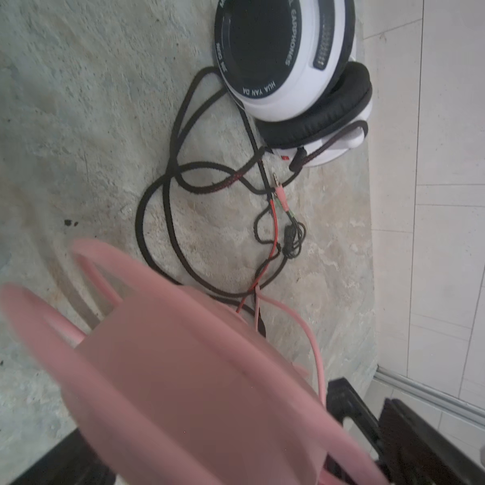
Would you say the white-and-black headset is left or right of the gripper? right
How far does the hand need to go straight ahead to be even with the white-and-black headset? 14.5 cm
